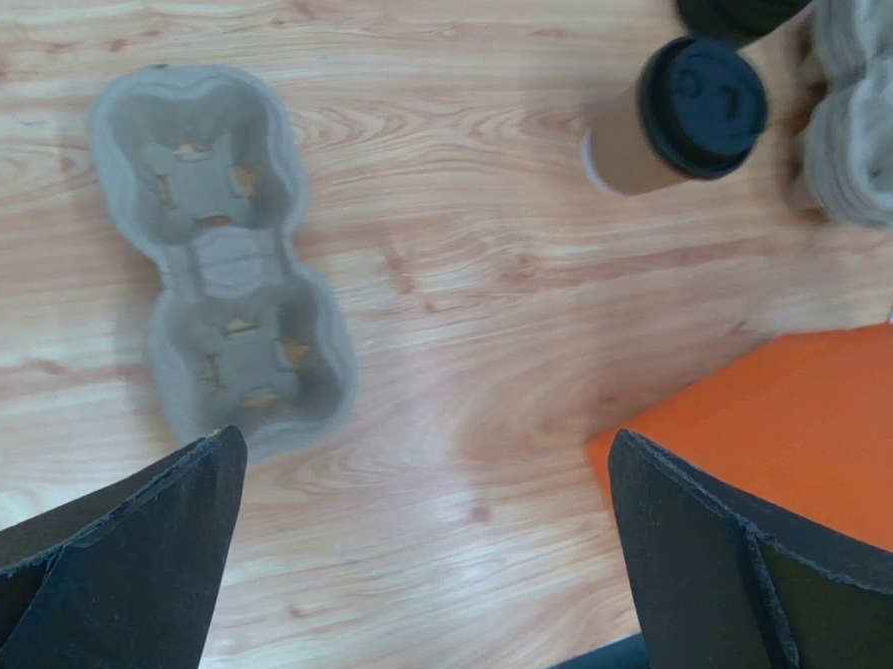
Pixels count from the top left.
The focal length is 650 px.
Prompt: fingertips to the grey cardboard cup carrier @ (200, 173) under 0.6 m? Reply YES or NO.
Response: YES

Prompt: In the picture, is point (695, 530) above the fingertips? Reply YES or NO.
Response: NO

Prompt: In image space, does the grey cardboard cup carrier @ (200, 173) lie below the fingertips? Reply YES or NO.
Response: NO

